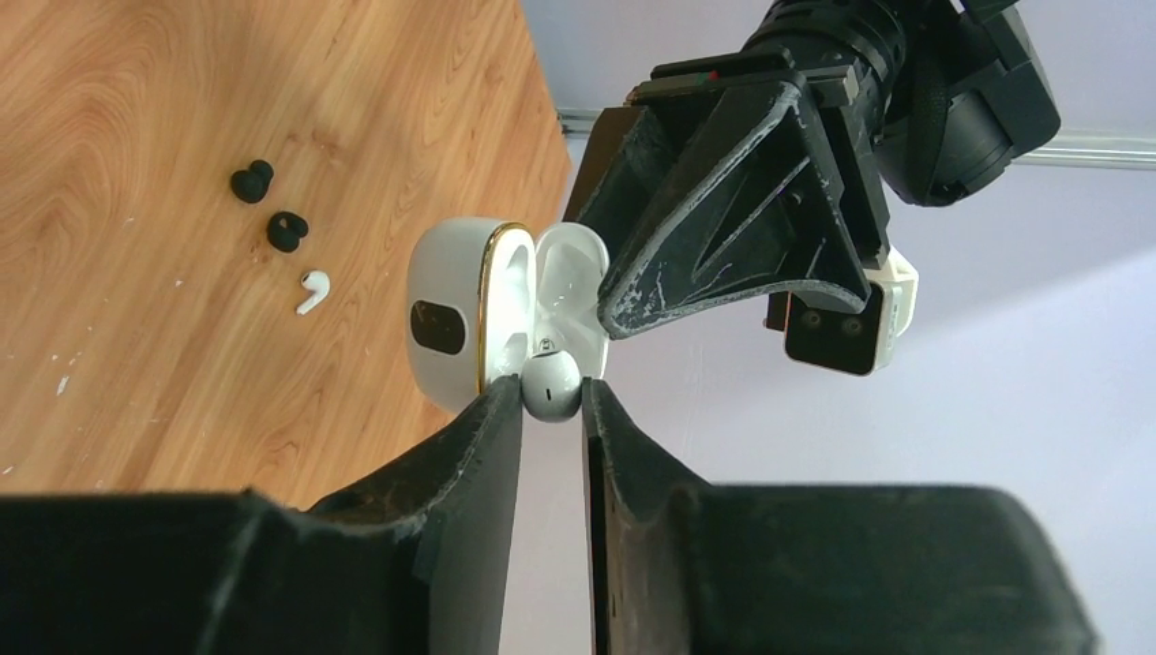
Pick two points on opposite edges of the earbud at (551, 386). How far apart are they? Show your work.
Physical span ≈ 1.8 cm
Opposite edges: (551, 351), (551, 422)
Span in the image = 422 - 351 = 71 px
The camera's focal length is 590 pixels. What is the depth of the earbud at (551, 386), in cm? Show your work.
Depth = focal length × physical span / span in the image = 590 × 1.8 / 71 = 15.0 cm
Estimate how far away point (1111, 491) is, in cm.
58.0
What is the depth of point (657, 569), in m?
0.045
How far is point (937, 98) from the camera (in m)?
0.227
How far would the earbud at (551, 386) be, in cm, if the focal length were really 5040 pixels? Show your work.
Depth = focal length × physical span / span in the image = 5040 × 1.8 / 71 = 127.8 cm
